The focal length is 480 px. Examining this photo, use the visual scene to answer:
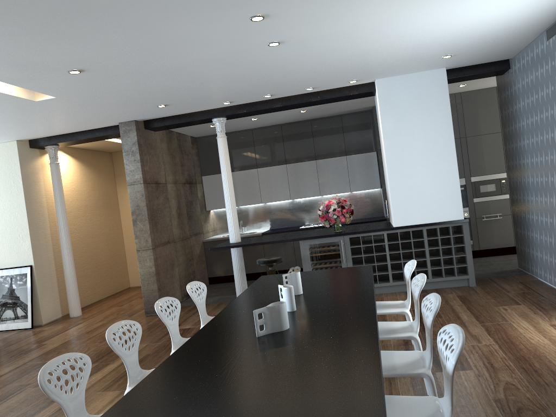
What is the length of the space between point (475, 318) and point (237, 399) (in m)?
3.85

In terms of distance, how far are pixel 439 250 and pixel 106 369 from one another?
4550mm

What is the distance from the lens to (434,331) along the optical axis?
193 inches

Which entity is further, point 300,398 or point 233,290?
point 233,290

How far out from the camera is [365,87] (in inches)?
274

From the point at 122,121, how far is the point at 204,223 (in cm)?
311

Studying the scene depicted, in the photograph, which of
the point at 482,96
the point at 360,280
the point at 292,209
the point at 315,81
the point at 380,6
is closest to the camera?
the point at 380,6

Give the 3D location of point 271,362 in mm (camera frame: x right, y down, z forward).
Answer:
(-34, 784, 2443)

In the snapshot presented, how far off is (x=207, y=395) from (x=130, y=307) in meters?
6.66

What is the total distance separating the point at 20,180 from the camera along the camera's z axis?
7.69 m

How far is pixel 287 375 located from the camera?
2245 millimetres

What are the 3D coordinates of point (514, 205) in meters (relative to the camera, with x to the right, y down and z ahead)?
(3.53, -0.04, 7.20)

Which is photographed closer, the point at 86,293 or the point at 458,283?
the point at 458,283

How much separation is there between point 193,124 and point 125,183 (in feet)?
11.4

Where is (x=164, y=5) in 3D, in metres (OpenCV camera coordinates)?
(-0.80, -1.42, 3.37)

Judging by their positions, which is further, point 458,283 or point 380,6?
point 458,283

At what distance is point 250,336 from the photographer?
2.96m

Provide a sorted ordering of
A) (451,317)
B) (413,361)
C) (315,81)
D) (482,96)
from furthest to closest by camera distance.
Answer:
(482,96), (315,81), (451,317), (413,361)

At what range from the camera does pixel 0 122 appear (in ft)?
20.7

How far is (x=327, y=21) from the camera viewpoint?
13.5 ft

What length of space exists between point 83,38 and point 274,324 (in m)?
2.68

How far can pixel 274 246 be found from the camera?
9323 millimetres

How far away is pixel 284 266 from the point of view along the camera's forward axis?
366 inches
